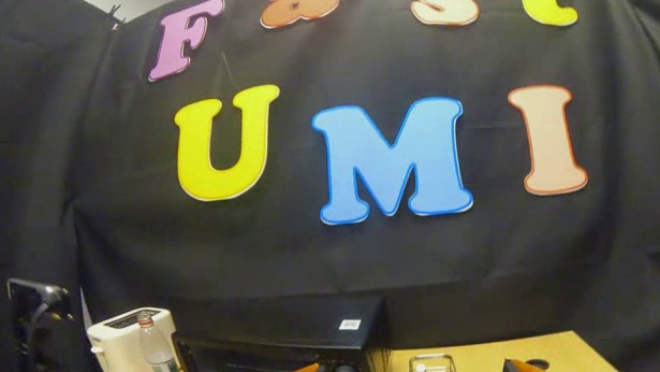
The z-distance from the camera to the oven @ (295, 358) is 41cm.
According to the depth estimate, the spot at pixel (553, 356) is 49cm from the camera.
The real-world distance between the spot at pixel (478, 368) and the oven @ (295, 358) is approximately 37cm.
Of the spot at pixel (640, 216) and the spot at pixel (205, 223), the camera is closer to the spot at pixel (640, 216).
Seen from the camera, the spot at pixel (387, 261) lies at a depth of 73cm.
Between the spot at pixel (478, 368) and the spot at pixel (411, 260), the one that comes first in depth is the spot at pixel (478, 368).
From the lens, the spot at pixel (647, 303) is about 51cm away.
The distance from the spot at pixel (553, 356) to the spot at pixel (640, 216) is 43cm.
